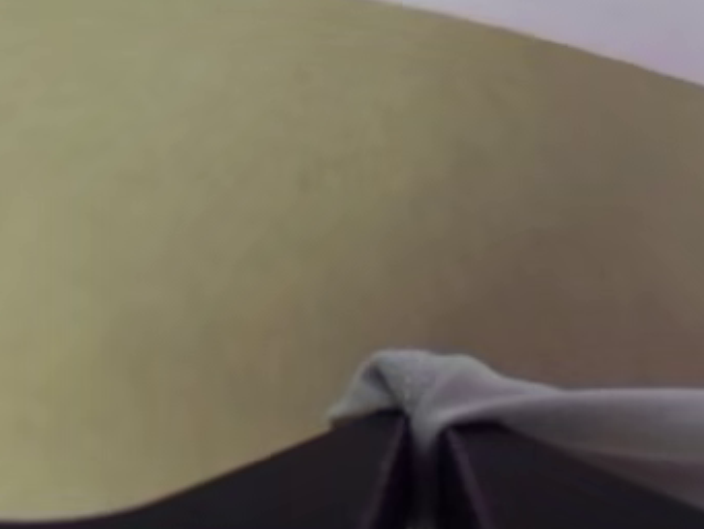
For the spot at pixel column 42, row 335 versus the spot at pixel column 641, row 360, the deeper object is the spot at pixel column 641, row 360.
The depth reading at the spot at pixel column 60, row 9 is 20.2 centimeters.
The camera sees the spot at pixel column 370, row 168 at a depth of 19.3 centimeters.
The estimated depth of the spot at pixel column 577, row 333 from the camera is 17.9 centimeters.
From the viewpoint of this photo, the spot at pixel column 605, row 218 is 20.0 centimeters away.
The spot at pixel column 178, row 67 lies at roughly 19.9 centimeters from the camera.
